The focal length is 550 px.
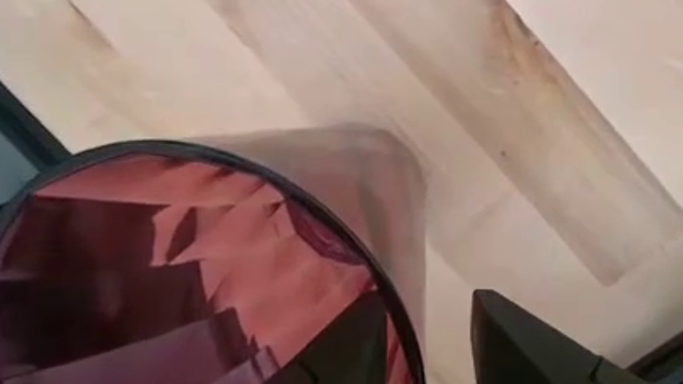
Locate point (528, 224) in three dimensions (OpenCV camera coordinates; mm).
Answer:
(82, 14, 237)

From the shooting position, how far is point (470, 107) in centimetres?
23.2

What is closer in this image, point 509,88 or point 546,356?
point 546,356

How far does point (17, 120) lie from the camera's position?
0.930ft

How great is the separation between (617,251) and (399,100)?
0.378 feet

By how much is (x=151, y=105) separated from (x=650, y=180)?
0.734ft

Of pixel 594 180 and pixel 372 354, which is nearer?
pixel 372 354

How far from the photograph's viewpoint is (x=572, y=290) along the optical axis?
0.783 ft

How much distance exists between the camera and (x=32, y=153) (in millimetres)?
285

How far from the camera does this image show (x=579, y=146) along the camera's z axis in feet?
0.738

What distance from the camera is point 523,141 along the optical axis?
0.230 m

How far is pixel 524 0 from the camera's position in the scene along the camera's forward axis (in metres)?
0.218

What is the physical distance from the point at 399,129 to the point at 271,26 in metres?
0.071

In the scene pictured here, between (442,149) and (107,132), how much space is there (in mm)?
159

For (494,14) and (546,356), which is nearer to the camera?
(546,356)

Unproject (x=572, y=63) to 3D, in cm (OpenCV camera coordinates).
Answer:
(9.4, -5.2, 21.9)

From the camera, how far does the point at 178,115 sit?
0.864 feet
